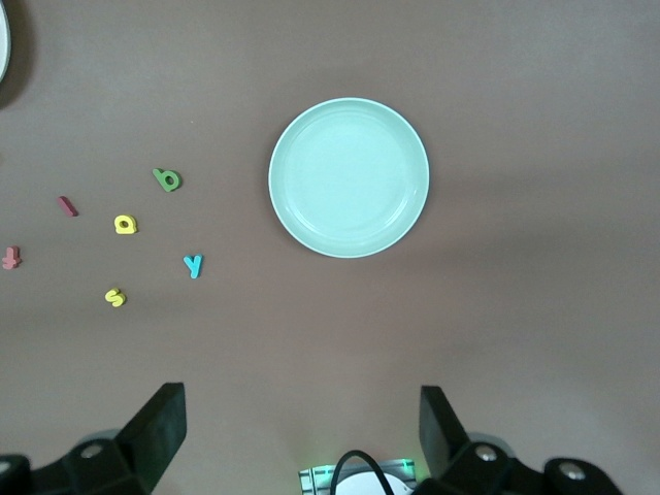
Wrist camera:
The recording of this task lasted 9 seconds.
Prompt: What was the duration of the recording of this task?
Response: The recording lasted 9 seconds.

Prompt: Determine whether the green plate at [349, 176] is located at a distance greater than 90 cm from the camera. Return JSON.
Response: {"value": false}

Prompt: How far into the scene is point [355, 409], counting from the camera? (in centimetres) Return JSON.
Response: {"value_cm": 64.2}

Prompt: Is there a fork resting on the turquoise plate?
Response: No, there is not.

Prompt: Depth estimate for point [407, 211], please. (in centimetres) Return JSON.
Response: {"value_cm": 52.0}

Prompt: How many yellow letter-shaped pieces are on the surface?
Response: There are two yellow letter-shaped pieces.

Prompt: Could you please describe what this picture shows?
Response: The picture shows a round turquoise plate and several small colourful letter-shaped pieces on a plain greyish-brown surface, with black gripper parts at the bottom edge.

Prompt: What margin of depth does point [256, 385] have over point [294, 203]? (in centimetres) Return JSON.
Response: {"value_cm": 10.3}

